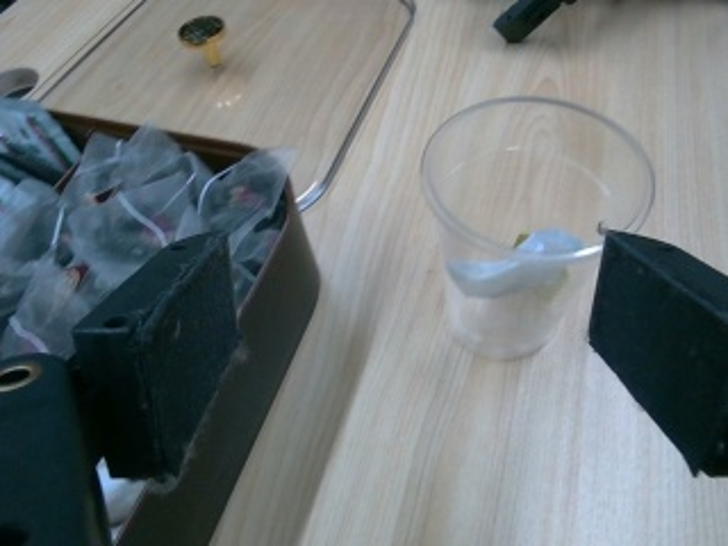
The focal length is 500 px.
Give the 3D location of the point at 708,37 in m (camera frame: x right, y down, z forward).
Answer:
(0.236, -0.161, 0.327)

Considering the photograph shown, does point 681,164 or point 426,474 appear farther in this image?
point 681,164

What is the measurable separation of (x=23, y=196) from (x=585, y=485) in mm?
267

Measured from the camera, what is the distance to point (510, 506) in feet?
0.614

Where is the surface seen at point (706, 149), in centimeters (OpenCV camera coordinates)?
(19.7, -7.1, 27.5)

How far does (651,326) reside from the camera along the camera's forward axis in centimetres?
8.3

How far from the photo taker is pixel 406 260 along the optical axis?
0.255 m

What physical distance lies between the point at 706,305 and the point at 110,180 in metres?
0.226

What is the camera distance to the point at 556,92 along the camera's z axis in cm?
31.4

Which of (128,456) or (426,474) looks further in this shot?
(426,474)

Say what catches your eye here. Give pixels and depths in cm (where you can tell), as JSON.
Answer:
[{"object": "cup", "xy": [535, 217]}, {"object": "pale tea bag", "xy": [517, 269], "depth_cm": 15.7}]

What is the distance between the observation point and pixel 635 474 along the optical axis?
0.617 feet

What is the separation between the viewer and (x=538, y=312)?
0.184 m

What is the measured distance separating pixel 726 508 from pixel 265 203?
0.212 meters

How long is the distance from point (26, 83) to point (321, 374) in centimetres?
35.2

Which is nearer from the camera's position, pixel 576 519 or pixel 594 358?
pixel 576 519

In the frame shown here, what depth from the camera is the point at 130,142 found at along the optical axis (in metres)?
0.227

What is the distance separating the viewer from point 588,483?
0.188m
